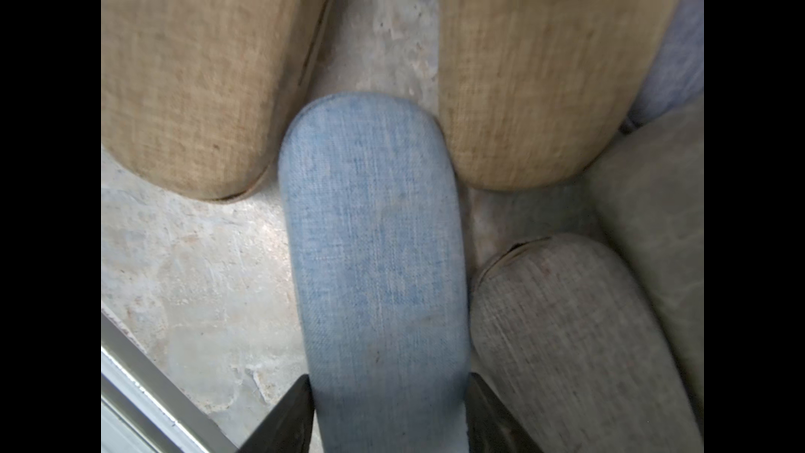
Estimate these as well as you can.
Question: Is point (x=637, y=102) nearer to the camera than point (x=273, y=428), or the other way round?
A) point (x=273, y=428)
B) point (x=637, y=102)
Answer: A) point (x=273, y=428)

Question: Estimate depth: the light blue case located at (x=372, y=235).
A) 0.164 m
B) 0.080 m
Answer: B) 0.080 m

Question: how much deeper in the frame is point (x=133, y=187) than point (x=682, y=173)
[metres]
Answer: 0.022 m

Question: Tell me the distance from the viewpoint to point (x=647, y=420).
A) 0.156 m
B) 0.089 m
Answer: B) 0.089 m

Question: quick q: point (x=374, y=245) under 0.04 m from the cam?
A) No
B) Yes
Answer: A) No

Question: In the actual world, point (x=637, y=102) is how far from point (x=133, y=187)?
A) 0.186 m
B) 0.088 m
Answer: A) 0.186 m

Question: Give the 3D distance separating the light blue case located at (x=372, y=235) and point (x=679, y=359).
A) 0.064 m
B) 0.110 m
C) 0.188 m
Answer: B) 0.110 m

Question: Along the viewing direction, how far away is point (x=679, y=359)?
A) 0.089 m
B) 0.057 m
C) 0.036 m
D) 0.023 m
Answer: A) 0.089 m

